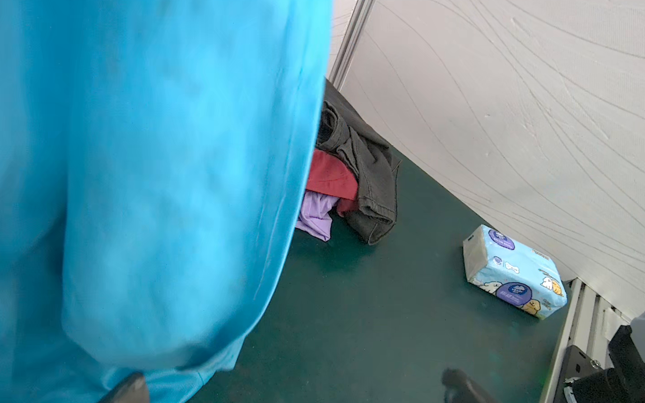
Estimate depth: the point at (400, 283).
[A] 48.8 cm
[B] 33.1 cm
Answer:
A
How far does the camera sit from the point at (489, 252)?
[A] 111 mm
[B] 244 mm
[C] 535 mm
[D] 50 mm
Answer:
C
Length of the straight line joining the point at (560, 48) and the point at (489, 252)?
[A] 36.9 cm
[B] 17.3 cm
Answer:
A
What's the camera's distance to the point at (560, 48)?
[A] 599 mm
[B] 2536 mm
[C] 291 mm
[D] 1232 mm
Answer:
A
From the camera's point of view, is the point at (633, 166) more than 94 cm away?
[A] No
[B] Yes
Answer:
A
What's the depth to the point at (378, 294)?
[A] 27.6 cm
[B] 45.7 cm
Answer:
B
